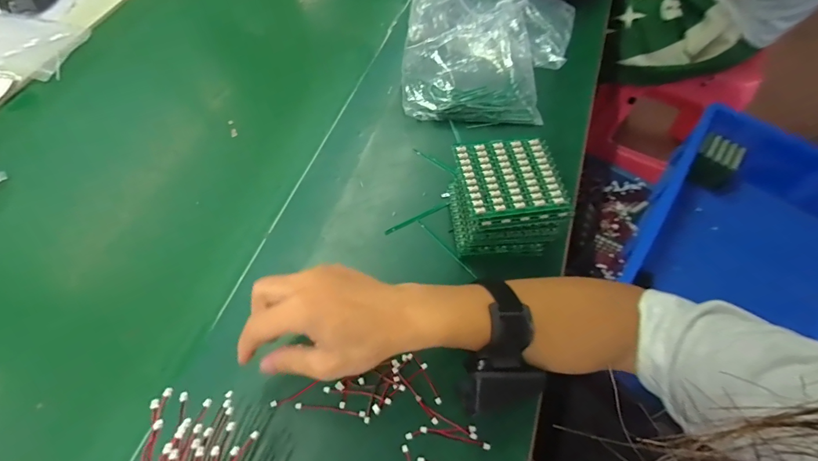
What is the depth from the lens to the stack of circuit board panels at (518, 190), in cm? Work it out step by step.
Edge pixels: (449, 201), (571, 201)
Actual span parallel to the image plane ≈ 11.9 cm
Span in pixels = 571 - 449 = 122 px
Focal length ≈ 410 px
Distance = focal length × actual span / span in pixels = 410 × 11.9 / 122 = 40.0 cm
